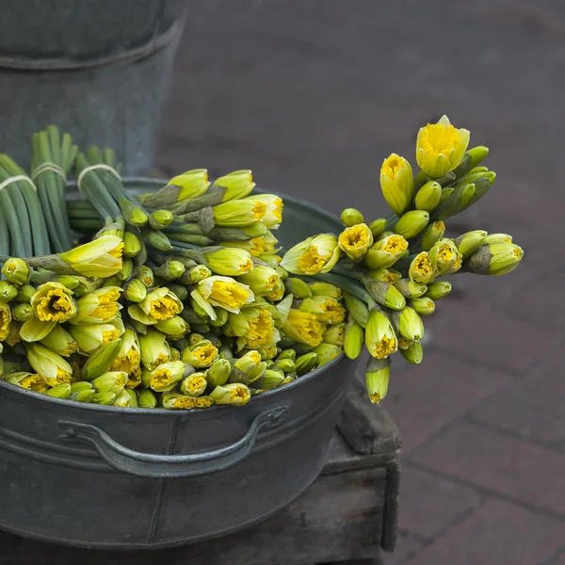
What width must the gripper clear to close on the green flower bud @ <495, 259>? roughly 1.1 in
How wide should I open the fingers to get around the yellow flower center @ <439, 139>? roughly 1.2 in
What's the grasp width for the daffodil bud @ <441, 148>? roughly 1.6 in
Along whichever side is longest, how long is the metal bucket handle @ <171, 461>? roughly 6.6 in
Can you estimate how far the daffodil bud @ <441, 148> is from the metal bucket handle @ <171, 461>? roughly 13.2 in
